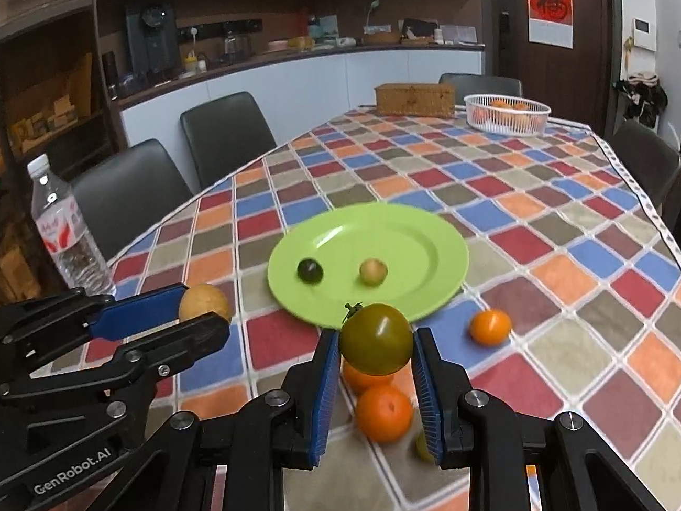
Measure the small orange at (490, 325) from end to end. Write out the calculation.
Real size ≈ 3.5 cm
Endpoints: (478, 345), (501, 310)
Apparent size = sqrt((501 - 478)^2 + (345 - 310)^2) = 42 px
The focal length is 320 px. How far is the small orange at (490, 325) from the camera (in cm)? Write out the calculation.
Distance from the camera = focal length * real size / apparent size = 320 * 3.5 / 42 = 26.7 cm
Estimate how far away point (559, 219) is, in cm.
42.4
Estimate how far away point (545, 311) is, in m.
0.288
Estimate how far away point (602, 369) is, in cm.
22.2
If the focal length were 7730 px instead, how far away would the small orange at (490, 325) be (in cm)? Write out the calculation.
Distance from the camera = focal length * real size / apparent size = 7730 * 3.5 / 42 = 644.2 cm
